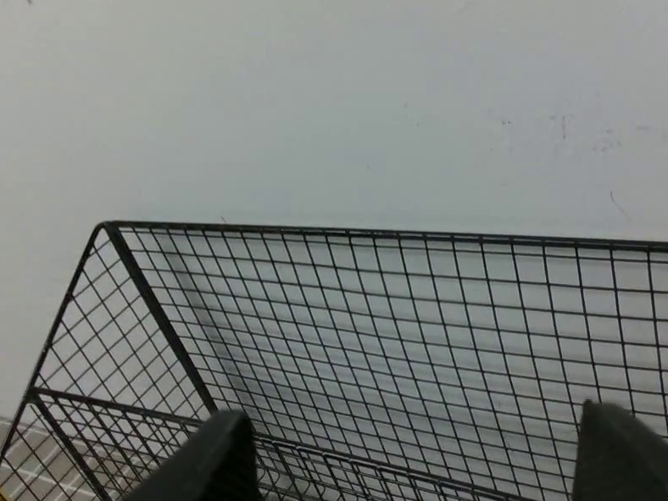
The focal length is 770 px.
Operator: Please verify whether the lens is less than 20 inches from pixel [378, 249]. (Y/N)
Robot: Y.
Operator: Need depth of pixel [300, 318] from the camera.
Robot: Approximately 17.2 inches.
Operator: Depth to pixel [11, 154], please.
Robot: Approximately 18.5 inches.
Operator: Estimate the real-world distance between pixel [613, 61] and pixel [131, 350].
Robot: Approximately 15.0 inches.
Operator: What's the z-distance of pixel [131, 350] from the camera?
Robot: Approximately 21.0 inches.
